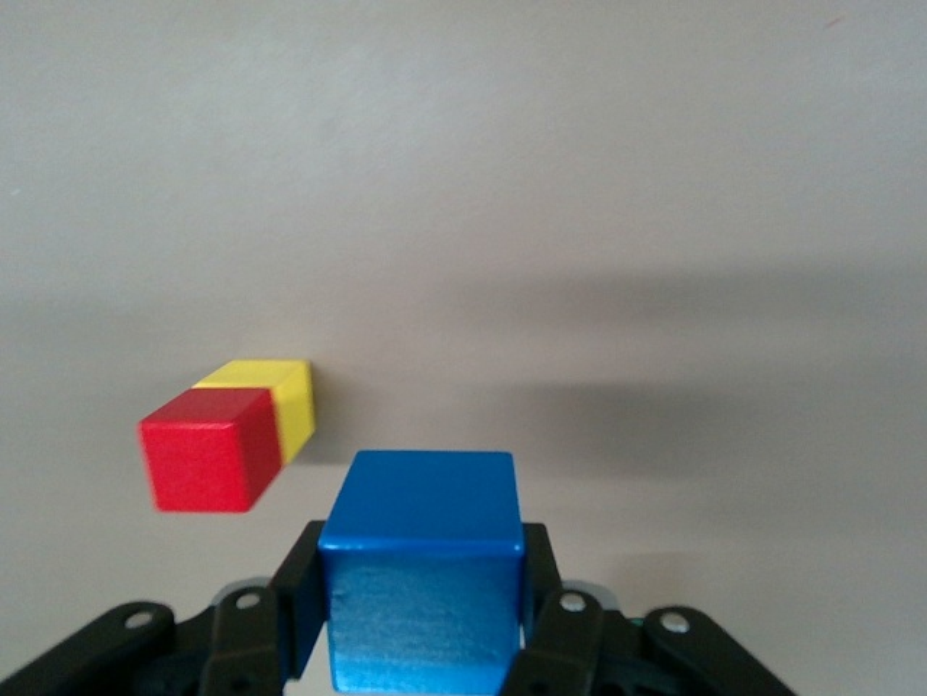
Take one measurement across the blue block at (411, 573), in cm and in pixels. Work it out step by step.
Real size ≈ 4.9 cm
Edges: (323, 573), (523, 573)
Apparent size = 523 − 323 = 200 px
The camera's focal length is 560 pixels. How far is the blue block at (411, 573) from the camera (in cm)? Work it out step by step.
Depth = focal length × real size / apparent size = 560 × 4.9 / 200 = 13.7 cm
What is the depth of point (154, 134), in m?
0.318
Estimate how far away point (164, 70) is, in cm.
30.8
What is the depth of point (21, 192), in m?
0.333
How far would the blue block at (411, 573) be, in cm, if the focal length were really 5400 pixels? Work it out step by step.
Depth = focal length × real size / apparent size = 5400 × 4.9 / 200 = 132.3 cm
